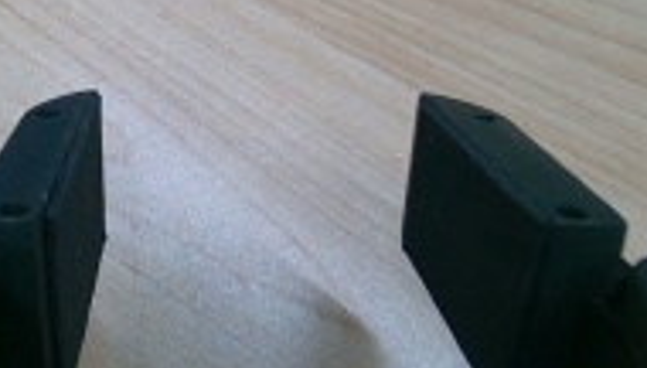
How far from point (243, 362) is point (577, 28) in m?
0.106

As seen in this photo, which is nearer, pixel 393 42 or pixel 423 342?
pixel 423 342

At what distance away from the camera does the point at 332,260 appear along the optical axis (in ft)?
0.430

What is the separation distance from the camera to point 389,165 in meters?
0.144

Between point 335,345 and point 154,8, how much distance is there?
78 millimetres

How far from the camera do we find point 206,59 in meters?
0.147

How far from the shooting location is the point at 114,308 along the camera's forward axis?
0.390 ft

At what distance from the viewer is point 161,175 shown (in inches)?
5.20

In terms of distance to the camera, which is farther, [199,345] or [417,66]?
[417,66]

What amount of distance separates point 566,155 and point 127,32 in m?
0.090

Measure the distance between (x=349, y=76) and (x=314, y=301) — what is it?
0.160 ft

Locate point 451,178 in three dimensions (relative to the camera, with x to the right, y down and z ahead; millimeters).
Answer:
(15, -1, 94)

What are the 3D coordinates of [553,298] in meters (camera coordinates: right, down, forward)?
(0.022, 0.011, 0.080)

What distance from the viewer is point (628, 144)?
157mm

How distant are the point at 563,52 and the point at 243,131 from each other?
0.240 feet

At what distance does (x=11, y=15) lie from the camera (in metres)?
0.143

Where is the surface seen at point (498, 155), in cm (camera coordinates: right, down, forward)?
(1.9, -0.3, 8.9)

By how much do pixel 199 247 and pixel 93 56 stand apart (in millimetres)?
46

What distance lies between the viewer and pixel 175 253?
12.5cm

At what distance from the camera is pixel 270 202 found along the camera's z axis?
0.134 m
